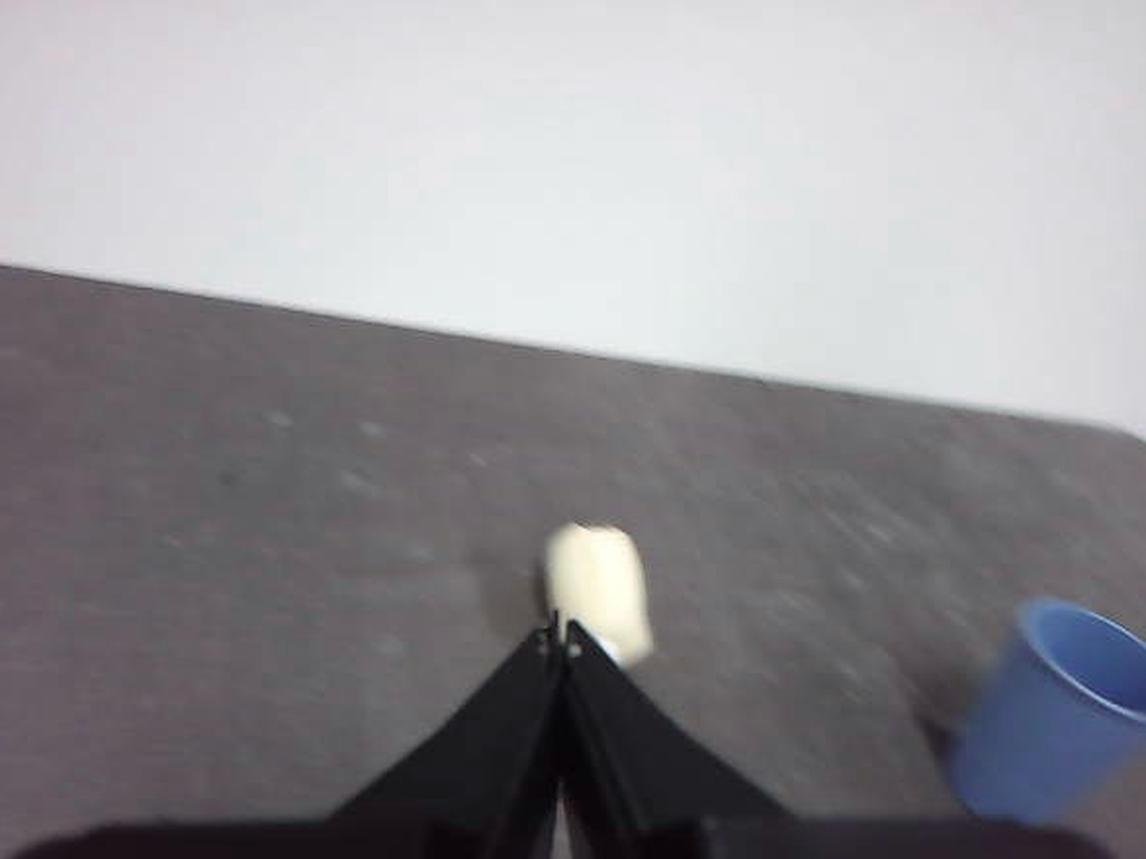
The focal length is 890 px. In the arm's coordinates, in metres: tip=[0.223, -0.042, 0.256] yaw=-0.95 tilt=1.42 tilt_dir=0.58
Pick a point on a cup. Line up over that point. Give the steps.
Cup: at (1066, 711)
Where the gripper would land: below the picture
Gap right in the picture: about 0.284 m
Gap up in the picture: about 0.206 m
Picture right, in the arm's axes = (cos(yaw), sin(yaw)) = (cos(-0.95), sin(-0.95)) = (0.582, -0.813)
Picture up, in the arm's axes = (-sin(yaw), cos(yaw)) = (0.813, 0.582)
Move = gap right * picture right + gap up * picture up = 0.284 * (0.582, -0.813) + 0.206 * (0.813, 0.582) = (0.333, -0.111) m
Target = tip + move = (0.223, -0.042) + (0.333, -0.111) = (0.556, -0.153) m
Length of the move = sqrt(0.333^2 + (-0.111)^2) = 0.351 m
Already lined up (within 0.02 m)? 0.351 >= 0.02, so no
